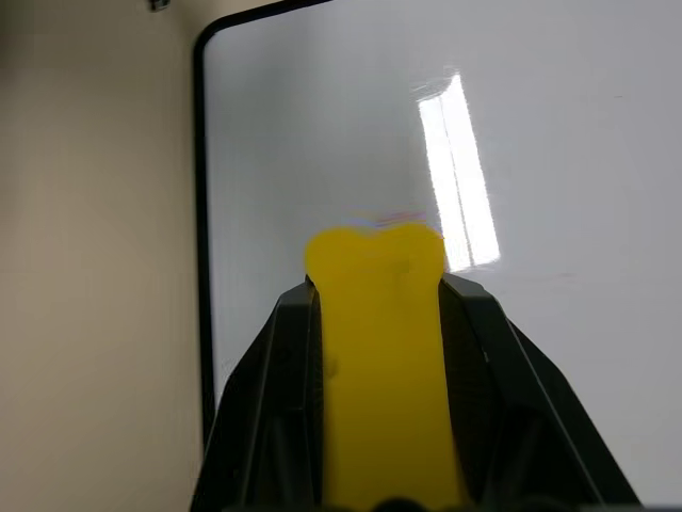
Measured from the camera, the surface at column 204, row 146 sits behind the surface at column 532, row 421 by 7.6 cm.
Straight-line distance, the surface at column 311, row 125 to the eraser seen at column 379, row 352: 7.9 cm.
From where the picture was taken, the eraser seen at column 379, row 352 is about 8.5 cm away.
